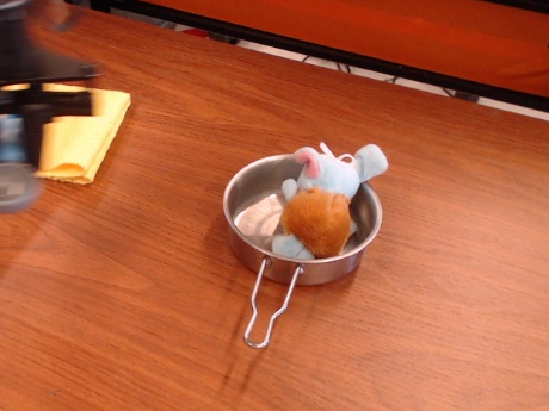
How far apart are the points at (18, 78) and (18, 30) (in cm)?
2.7
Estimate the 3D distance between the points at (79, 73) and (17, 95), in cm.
3.9
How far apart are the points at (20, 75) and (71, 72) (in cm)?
2.6
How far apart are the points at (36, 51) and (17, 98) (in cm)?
2.7
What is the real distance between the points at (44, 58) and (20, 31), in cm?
3.3
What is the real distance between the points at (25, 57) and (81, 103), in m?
0.041
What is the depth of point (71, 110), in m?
0.396
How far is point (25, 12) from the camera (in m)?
0.360
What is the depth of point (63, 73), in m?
0.378
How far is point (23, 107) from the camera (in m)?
0.393
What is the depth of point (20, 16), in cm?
34.9
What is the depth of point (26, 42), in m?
0.365
